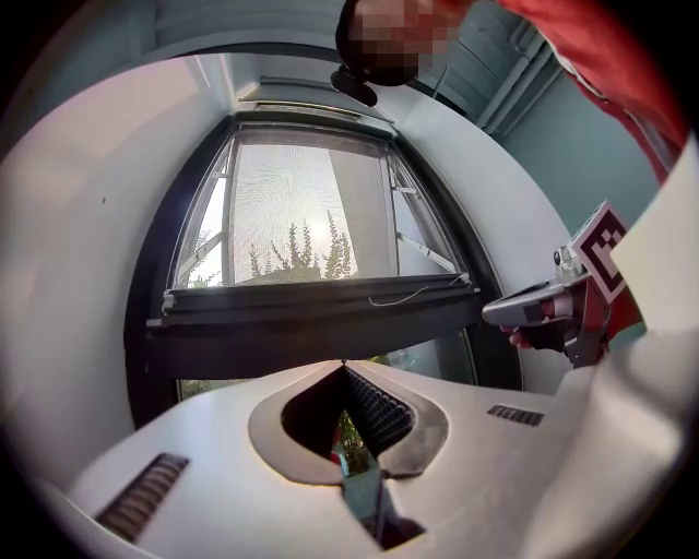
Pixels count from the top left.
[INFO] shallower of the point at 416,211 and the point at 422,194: the point at 422,194
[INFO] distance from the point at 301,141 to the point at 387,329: 78.0 cm
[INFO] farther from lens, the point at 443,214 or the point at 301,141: the point at 301,141
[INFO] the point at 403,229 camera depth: 67.5 cm
